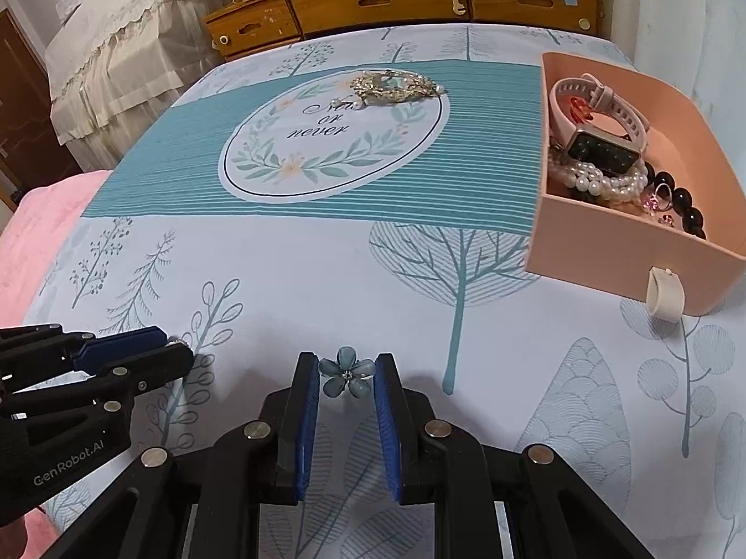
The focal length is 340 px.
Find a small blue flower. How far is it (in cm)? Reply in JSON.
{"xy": [346, 373], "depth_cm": 13.4}
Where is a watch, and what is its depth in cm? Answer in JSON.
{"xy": [601, 155], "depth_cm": 13.3}
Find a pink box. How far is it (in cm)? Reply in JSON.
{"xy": [606, 235], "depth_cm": 10.2}
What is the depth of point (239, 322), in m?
0.176
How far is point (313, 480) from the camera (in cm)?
12.2
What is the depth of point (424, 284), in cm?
15.7
